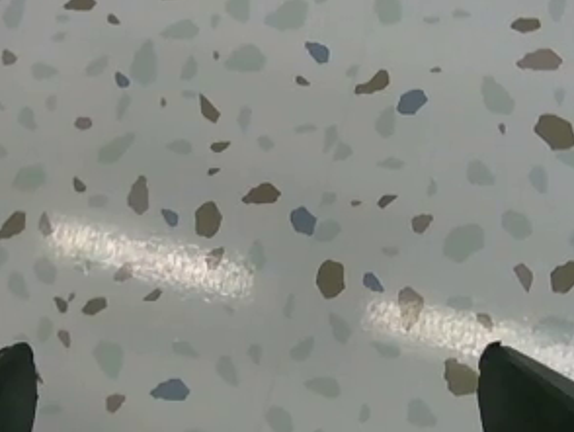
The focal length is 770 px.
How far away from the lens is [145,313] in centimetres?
38.9

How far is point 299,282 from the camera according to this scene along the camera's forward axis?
1.246ft

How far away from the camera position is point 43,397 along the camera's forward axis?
15.20 inches

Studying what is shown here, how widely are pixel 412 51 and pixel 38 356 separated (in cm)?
24.9

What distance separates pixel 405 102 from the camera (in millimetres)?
395

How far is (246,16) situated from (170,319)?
16.8cm

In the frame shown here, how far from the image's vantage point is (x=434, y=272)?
37.0cm

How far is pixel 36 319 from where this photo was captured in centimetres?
39.8

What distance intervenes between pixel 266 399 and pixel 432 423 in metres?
0.08

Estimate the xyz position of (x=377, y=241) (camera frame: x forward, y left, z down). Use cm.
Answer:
(37.9, -4.4, 1.3)

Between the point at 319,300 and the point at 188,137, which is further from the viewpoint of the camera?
the point at 188,137

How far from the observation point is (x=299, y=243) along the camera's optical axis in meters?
0.39

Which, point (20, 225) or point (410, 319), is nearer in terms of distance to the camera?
point (410, 319)

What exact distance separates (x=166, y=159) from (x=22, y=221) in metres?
0.09

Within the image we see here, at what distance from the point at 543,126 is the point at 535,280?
7.6 cm

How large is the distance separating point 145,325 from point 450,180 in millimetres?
168

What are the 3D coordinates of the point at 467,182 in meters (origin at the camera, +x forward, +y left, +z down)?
(0.379, -0.088, -0.016)

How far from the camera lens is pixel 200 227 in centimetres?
39.6

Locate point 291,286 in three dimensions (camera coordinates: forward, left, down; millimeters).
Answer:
(380, -2, 35)

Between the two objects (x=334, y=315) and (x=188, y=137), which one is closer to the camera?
(x=334, y=315)

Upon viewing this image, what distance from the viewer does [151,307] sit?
0.39 meters
